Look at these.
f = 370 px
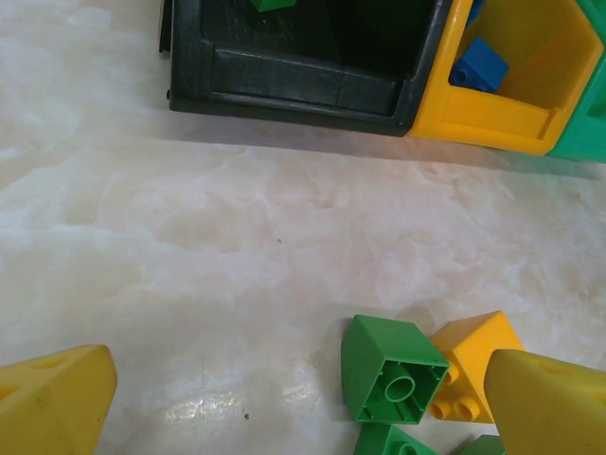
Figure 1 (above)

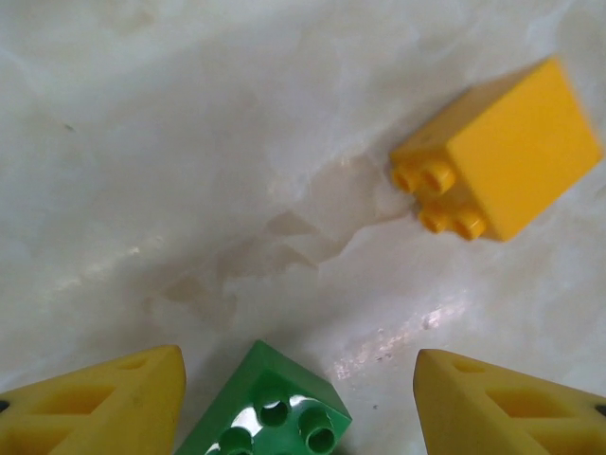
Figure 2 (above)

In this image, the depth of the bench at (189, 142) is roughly 107 mm.
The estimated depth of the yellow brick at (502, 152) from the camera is 93 mm.
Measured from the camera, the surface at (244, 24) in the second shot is 107 mm away.
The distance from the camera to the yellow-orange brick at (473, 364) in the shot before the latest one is 151 mm.
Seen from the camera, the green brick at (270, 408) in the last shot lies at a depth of 101 mm.
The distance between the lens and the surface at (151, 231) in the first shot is 151 mm.
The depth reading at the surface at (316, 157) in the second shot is 115 mm.
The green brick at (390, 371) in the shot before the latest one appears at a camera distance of 147 mm.
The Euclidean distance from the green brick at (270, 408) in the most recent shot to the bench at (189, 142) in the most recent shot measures 77 mm.
